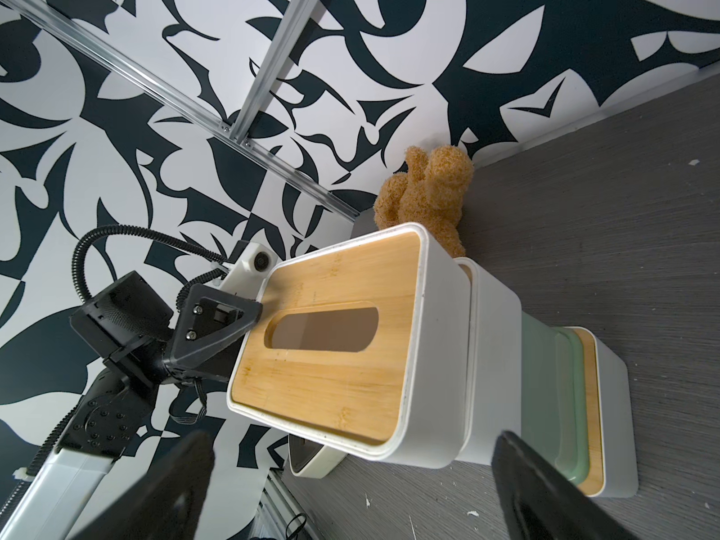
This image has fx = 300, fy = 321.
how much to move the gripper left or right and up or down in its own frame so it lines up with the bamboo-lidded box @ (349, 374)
To center the bamboo-lidded box @ (349, 374) on the tool axis, the gripper moves 0.5 cm to the left and 4.1 cm down.
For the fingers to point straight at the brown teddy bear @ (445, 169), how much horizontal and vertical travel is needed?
Roughly 12.8 cm to the right and 1.5 cm up.
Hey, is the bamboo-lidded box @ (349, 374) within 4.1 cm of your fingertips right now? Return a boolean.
false
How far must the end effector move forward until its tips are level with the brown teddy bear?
The brown teddy bear is 40.1 cm ahead.
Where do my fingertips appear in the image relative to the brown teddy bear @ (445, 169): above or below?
The fingertips appear below the brown teddy bear @ (445, 169) in the image.
